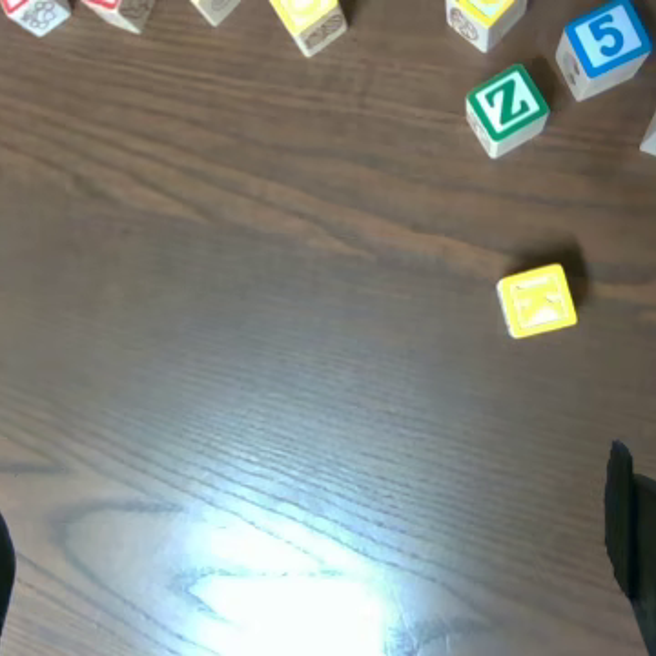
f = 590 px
<question>Is moving left what the cube at [540, 312] must do to come in line with the stationary gripper?</question>
<answer>Yes.</answer>
<question>If the camera-carrying gripper advances 400 mm, do the fingertips stop short of the point even with the cube at [540, 312]?</question>
<answer>No.</answer>
